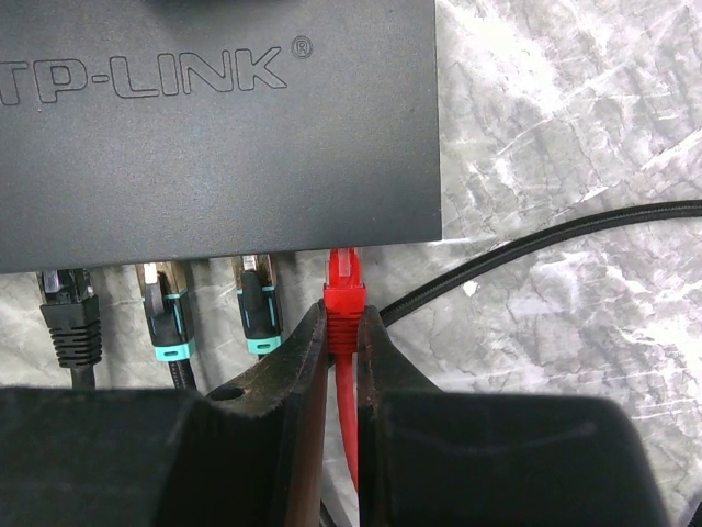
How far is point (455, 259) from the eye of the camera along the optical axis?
156mm

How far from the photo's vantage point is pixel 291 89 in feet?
0.38

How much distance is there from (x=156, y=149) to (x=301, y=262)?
5.8 cm

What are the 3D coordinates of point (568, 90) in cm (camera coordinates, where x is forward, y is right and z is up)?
(14.8, 7.2, 5.9)

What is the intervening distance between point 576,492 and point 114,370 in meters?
0.16

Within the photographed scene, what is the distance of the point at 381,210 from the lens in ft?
0.41

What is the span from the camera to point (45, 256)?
4.76 inches

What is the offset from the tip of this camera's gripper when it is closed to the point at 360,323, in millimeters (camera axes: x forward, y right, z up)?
(-28, 6, 1)

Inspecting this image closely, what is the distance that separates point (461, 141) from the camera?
148 millimetres

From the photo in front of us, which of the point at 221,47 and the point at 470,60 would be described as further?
the point at 470,60

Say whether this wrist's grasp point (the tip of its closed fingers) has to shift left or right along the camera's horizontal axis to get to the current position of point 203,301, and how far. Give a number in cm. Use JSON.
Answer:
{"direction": "left", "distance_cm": 4.9}

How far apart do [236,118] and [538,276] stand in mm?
118

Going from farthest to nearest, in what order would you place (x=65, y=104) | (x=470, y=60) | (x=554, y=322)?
(x=554, y=322)
(x=470, y=60)
(x=65, y=104)

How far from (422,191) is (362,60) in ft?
0.13

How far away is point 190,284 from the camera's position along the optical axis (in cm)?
15.0

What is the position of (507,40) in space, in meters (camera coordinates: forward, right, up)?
(0.143, 0.049, 0.074)

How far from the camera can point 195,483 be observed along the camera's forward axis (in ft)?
0.11

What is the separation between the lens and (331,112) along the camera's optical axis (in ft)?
0.39

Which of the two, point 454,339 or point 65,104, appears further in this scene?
point 454,339

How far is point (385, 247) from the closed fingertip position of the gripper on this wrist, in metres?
0.03

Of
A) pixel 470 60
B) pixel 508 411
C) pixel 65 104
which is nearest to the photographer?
pixel 508 411

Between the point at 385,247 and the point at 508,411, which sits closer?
the point at 508,411

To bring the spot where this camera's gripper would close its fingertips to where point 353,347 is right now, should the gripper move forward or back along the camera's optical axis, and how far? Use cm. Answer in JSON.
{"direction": "back", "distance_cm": 4.8}

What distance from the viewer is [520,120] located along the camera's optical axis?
148 millimetres

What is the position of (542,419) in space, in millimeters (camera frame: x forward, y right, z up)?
(33, 14, -12)

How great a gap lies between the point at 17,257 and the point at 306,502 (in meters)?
0.11
